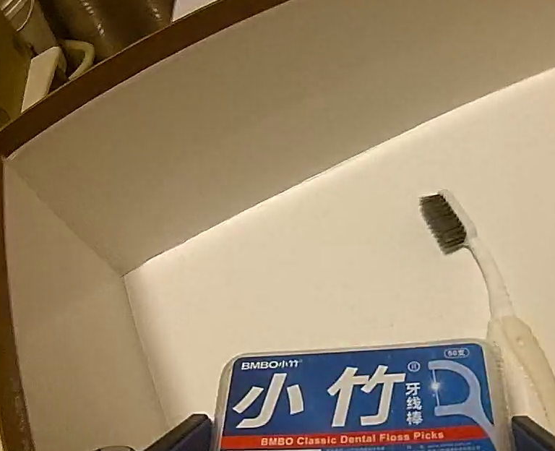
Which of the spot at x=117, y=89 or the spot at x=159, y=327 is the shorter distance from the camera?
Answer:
Should be the spot at x=117, y=89.
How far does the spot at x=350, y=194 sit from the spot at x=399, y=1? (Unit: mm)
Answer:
Approximately 99 mm.
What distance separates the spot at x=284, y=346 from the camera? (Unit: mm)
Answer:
Roughly 235 mm from the viewpoint.
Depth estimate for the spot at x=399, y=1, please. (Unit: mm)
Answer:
Somewhere near 215 mm.
